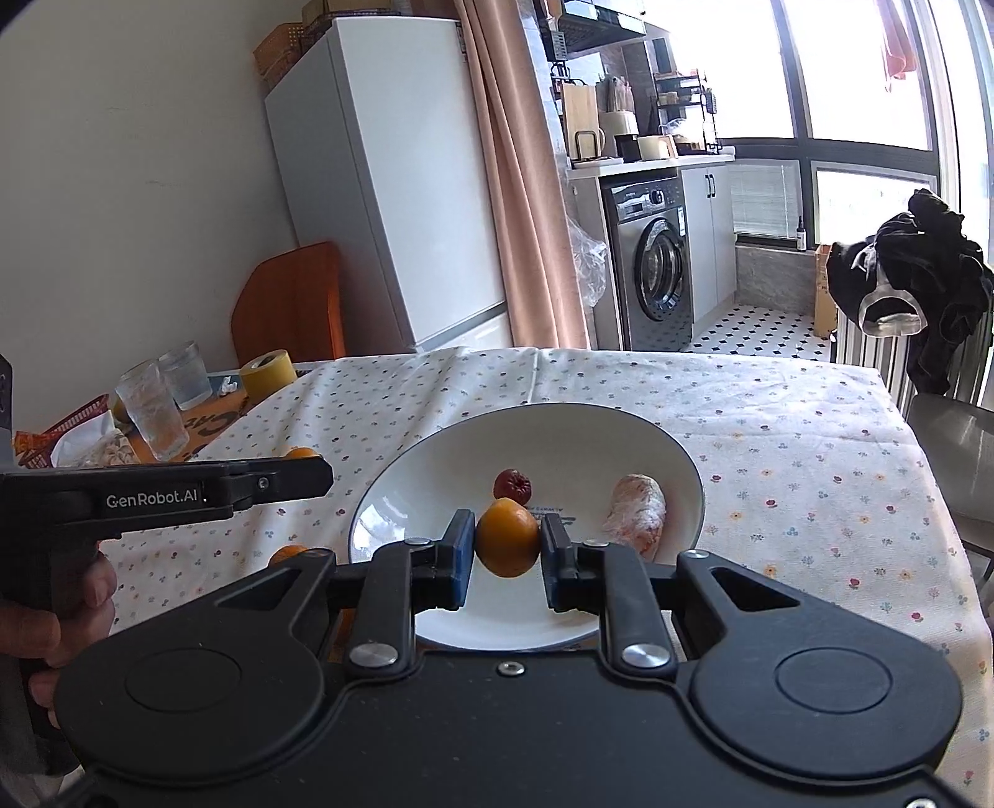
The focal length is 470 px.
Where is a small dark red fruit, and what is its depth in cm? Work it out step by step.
Pixel: (512, 483)
Edge pixels: (494, 481), (531, 490)
Size in pixels = √((531 - 494)² + (490 - 481)²) = 38 px
Actual size ≈ 2.5 cm
Depth = focal length × actual size / size in pixels = 470 × 2.5 / 38 = 30.9 cm
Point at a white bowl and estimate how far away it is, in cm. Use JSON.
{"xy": [574, 450], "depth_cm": 32.8}
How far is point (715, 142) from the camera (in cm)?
215.1
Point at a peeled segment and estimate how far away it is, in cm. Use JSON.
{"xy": [637, 517], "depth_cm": 23.9}
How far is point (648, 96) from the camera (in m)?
2.233
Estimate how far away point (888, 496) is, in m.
0.230
